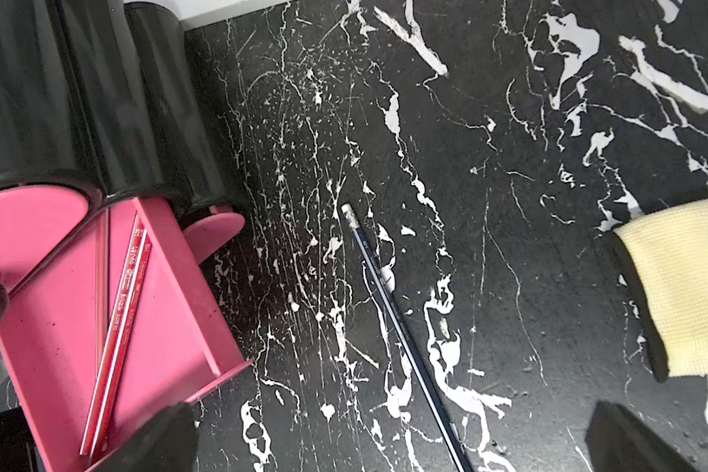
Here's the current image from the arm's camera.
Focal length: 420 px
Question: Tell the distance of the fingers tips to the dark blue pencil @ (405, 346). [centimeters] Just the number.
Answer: 19.1

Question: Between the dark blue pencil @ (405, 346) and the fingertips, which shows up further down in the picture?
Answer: the fingertips

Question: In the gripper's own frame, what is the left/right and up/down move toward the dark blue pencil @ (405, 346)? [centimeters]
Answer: right by 0.6, down by 12.6

